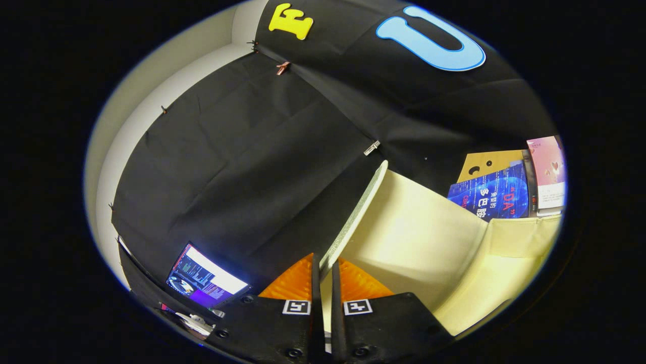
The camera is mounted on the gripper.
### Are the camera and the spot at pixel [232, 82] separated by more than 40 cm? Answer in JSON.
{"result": true}

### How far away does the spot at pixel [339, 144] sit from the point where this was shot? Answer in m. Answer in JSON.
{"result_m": 0.770}

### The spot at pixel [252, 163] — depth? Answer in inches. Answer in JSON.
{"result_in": 25.9}

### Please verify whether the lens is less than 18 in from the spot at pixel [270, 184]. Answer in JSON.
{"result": false}

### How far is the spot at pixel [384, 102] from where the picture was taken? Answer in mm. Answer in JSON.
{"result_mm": 629}

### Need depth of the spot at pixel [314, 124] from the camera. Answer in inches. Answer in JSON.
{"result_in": 29.3}

